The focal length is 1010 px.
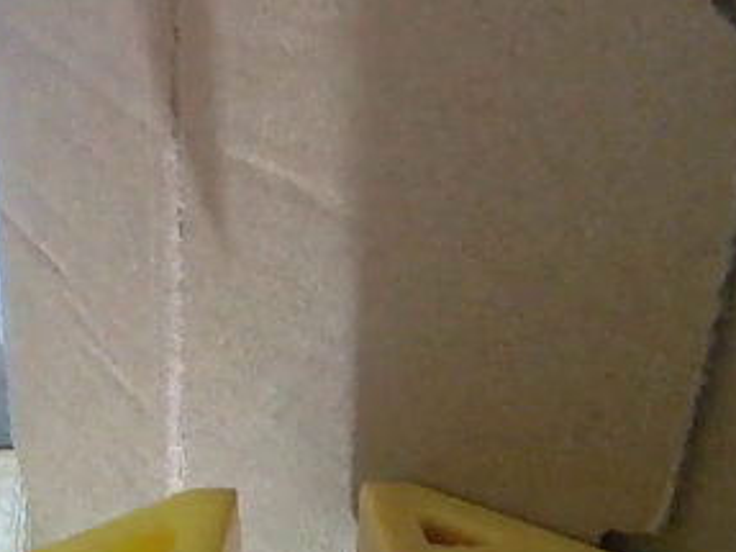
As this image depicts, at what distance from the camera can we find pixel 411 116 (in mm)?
83

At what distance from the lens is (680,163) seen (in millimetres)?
68

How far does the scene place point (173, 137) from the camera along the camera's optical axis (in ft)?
0.356

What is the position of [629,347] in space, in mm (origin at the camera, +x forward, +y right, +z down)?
(76, 19, 5)

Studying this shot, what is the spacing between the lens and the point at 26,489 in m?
0.164

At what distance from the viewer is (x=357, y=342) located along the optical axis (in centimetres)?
9.6

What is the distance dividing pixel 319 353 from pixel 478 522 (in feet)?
0.079

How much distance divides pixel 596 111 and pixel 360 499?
48 mm

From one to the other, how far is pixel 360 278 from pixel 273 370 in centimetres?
1.9

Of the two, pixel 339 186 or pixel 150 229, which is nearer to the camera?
pixel 339 186

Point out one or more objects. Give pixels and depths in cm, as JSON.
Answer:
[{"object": "paper box", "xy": [503, 6], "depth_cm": 7.4}]

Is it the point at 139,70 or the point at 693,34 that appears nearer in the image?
the point at 693,34

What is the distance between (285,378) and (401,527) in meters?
0.026

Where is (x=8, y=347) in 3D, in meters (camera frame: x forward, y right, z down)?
(0.155, -0.056, 0.011)

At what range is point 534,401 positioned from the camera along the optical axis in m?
0.083

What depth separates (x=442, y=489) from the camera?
94 millimetres

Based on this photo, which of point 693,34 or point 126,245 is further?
point 126,245

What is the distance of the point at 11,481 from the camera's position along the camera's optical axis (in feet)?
0.541
